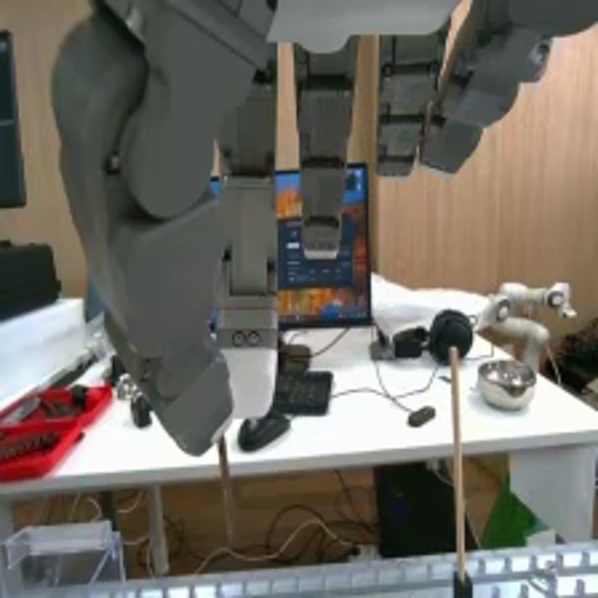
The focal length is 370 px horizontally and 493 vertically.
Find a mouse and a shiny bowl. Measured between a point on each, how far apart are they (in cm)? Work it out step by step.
Mouse: pixel (254, 433), depth ≈ 65.7 cm
Shiny bowl: pixel (508, 385), depth ≈ 72.0 cm
Gap in the image plane ≈ 49.6 cm
Depth gap = 72.0 − 65.7 = 6.3 cm
Straight-line distance = √(gap in the image plane² + depth gap²) = √(49.6² + 6.3²) = 50.0 cm
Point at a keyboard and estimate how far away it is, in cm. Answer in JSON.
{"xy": [308, 393], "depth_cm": 80.9}
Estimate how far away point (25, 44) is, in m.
2.443
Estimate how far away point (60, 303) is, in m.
1.143
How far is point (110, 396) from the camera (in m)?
0.855
